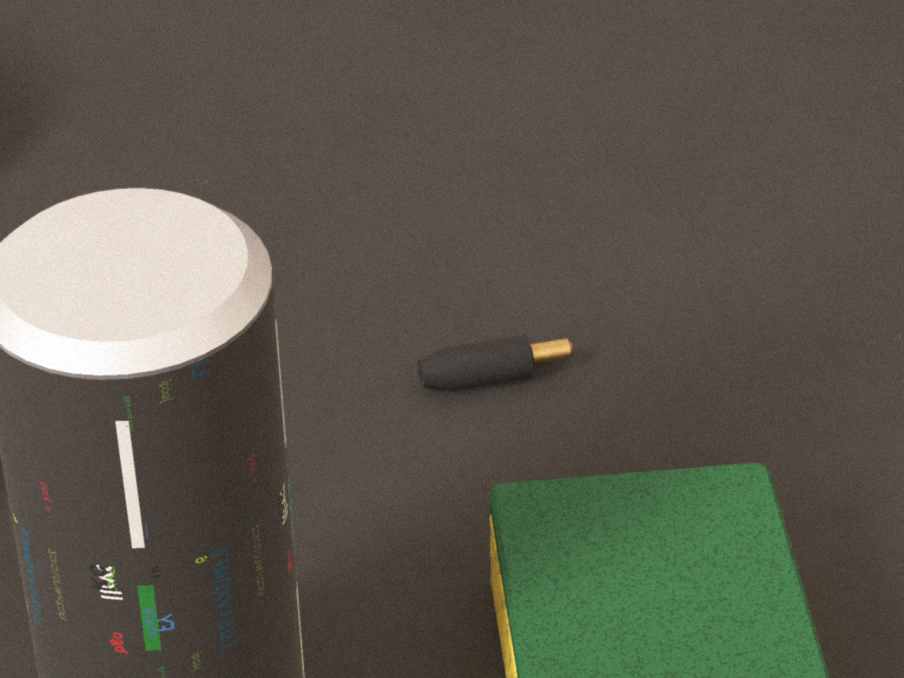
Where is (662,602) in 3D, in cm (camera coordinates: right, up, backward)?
(4.4, -5.5, -54.7)

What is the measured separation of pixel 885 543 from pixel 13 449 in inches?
8.68

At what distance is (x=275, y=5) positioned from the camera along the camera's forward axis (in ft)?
2.58

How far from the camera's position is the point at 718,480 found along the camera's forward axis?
0.58 m

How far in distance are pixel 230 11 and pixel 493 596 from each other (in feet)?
0.85

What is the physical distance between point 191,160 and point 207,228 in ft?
0.83

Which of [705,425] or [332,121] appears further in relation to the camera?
[332,121]

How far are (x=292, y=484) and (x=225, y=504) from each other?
14.4 cm

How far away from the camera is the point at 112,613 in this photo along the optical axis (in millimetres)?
487

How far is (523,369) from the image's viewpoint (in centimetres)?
64.3

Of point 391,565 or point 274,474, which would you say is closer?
point 274,474

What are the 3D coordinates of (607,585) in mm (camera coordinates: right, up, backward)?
(33, -52, -551)

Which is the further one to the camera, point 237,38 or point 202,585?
point 237,38

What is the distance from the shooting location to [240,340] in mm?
460

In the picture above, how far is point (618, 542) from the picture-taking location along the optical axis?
56.2cm

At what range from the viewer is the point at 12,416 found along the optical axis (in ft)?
1.53

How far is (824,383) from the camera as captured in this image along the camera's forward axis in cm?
64.6
